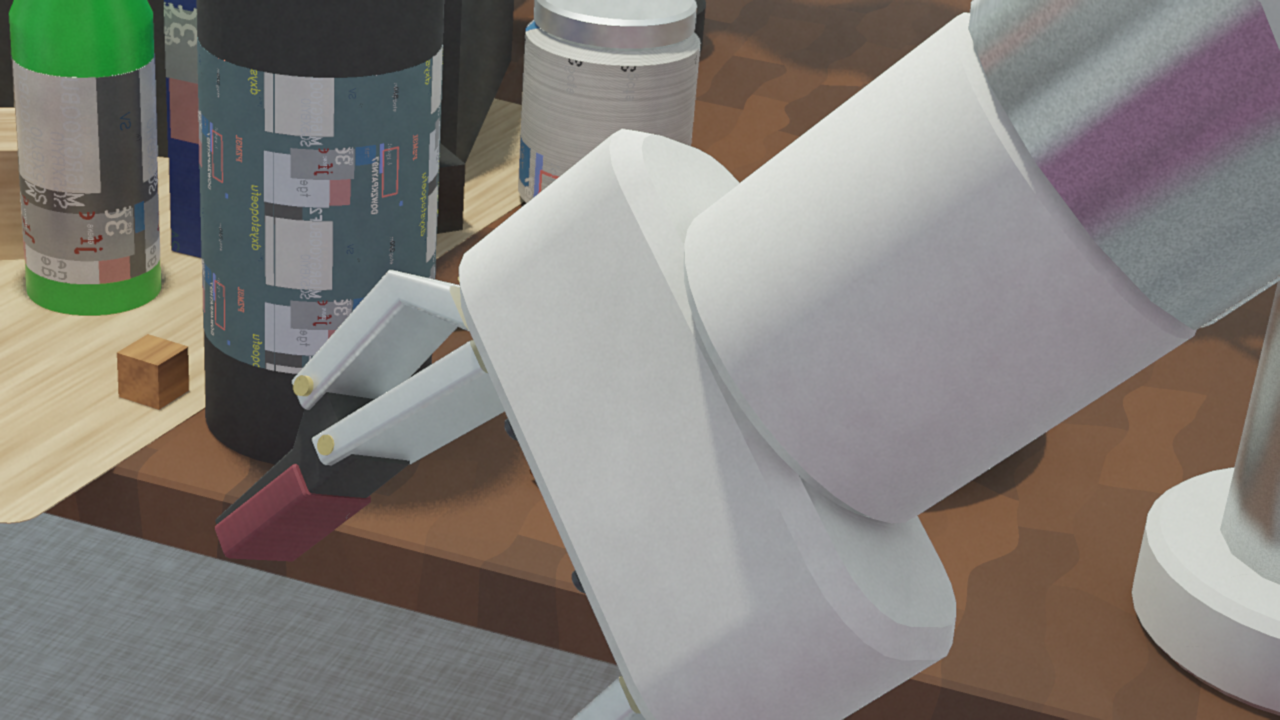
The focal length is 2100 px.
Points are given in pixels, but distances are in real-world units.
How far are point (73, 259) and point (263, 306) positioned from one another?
0.154 metres

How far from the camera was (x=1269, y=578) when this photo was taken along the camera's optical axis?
0.706 meters

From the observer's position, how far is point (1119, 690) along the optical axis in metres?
0.703

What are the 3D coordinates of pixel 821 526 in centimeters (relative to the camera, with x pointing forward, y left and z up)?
(36.8, -3.2, -2.9)

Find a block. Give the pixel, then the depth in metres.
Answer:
[153,371], 0.816 metres

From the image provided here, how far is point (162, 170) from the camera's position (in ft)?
3.405

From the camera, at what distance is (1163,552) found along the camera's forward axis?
0.720 metres

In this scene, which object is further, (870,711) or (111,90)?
(111,90)

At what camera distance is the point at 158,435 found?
80.5 centimetres

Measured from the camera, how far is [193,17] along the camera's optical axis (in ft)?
2.947

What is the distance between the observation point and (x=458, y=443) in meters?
0.818

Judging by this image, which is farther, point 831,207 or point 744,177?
point 744,177

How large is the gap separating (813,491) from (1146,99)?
0.091 metres

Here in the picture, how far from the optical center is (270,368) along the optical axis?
77.4 cm

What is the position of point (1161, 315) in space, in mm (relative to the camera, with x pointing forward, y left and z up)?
(352, -87, 7)

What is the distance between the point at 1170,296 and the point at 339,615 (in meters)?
1.537

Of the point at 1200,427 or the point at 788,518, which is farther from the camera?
the point at 1200,427

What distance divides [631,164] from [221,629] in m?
1.463
